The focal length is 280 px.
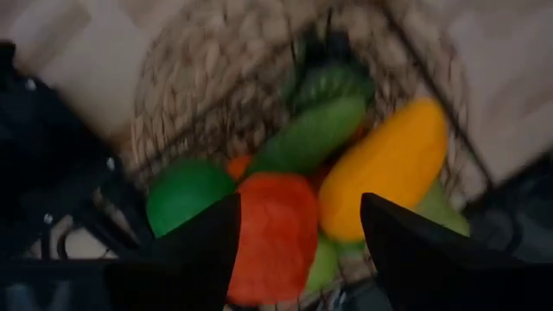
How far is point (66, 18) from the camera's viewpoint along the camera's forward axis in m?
0.284

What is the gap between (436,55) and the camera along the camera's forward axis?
0.285 metres

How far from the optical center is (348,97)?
18.2 centimetres

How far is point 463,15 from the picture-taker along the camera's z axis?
11.25 inches

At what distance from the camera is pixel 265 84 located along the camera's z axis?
293mm

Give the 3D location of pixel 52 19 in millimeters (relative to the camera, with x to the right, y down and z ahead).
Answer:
(-232, -142, 284)

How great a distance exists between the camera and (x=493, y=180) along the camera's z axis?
1.115 ft

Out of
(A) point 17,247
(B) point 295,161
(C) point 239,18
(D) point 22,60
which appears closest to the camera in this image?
(B) point 295,161

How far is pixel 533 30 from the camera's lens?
291mm

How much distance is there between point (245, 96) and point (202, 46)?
6.5 cm

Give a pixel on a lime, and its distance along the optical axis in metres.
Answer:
(186,194), 0.187 metres

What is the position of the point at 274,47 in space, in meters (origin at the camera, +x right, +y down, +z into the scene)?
(-0.004, -0.111, 0.283)

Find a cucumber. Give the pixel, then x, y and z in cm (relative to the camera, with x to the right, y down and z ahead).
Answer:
(315, 130), at (2.5, -1.9, 18.8)

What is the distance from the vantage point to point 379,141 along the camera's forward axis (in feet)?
0.594

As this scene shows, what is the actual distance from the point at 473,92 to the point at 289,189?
0.267 metres

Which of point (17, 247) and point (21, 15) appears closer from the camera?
point (21, 15)

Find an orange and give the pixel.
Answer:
[238,166]

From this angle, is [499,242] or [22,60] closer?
[22,60]

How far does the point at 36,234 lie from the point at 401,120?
1.352ft

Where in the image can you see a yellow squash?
(389,168)

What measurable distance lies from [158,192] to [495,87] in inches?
14.13
